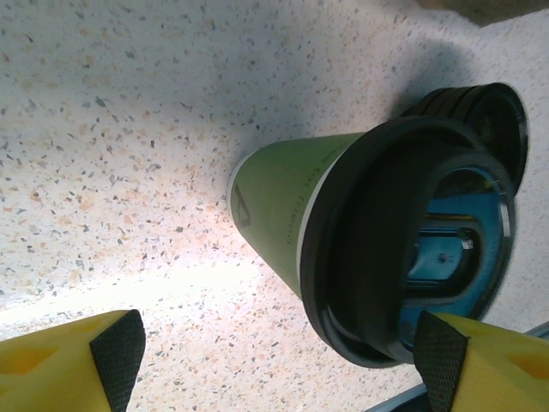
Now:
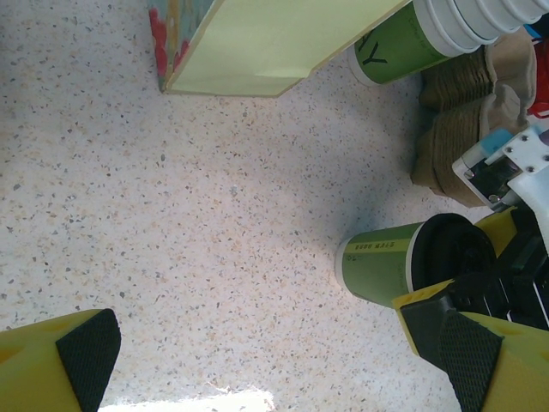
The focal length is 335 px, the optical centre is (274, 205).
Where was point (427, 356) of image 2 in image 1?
moved
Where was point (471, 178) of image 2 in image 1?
moved
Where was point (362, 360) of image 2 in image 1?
[271, 295]
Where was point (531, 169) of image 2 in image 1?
moved
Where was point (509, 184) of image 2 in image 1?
moved
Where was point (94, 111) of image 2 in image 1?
out of view
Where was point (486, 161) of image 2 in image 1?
moved
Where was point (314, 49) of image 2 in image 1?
out of view
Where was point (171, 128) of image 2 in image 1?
out of view
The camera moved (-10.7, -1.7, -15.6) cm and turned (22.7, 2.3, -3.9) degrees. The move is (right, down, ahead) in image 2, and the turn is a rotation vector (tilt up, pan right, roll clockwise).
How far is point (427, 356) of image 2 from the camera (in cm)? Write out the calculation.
Same point in image 1: it moved, so can't triangulate
Depth ~ 21.1 cm
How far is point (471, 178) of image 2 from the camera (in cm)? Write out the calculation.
Same point in image 1: it moved, so can't triangulate
Depth ~ 19.8 cm
